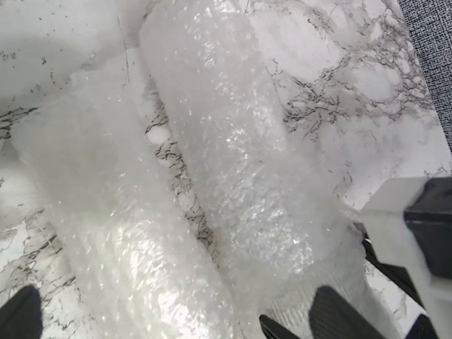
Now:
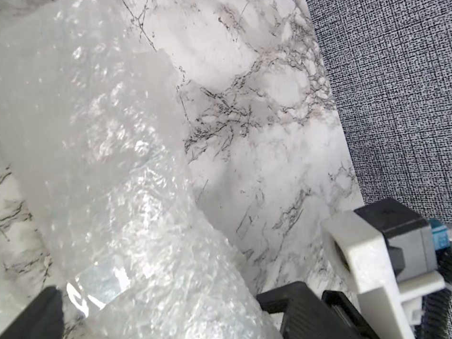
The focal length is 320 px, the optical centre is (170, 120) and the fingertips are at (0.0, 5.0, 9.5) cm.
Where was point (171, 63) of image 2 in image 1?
[266, 54]
